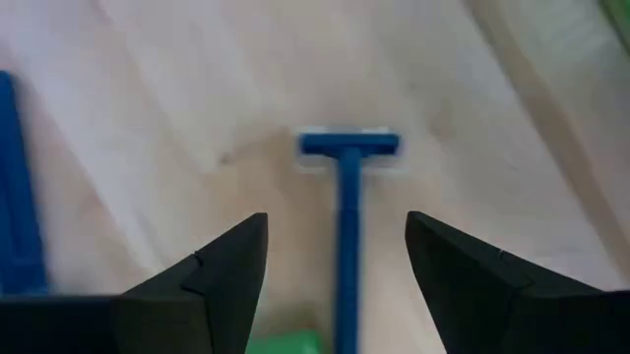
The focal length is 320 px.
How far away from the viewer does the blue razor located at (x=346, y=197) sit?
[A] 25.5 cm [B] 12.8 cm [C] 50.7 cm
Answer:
B
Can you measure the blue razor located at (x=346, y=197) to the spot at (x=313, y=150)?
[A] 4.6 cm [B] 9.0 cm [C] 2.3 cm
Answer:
C
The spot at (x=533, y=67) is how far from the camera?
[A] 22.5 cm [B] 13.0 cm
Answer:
B
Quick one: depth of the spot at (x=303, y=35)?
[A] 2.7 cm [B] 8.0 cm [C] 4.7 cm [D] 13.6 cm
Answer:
D
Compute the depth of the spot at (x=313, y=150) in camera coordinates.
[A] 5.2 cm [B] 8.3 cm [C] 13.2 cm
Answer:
C
